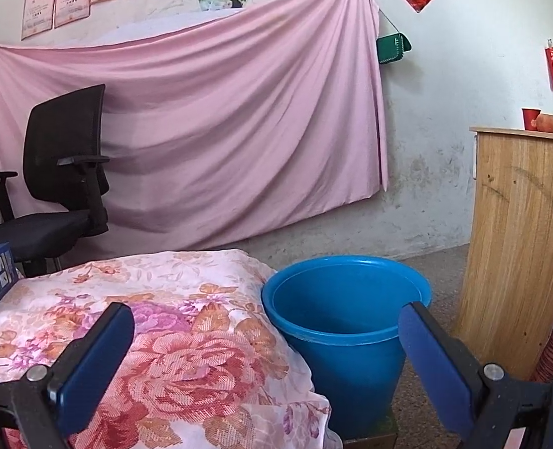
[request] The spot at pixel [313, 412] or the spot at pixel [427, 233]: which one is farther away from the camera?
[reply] The spot at pixel [427, 233].
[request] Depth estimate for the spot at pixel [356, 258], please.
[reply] 57.0 centimeters.
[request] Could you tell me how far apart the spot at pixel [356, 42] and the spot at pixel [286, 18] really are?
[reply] 32.9 centimeters.
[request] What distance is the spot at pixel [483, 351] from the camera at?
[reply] 72.5 centimeters.
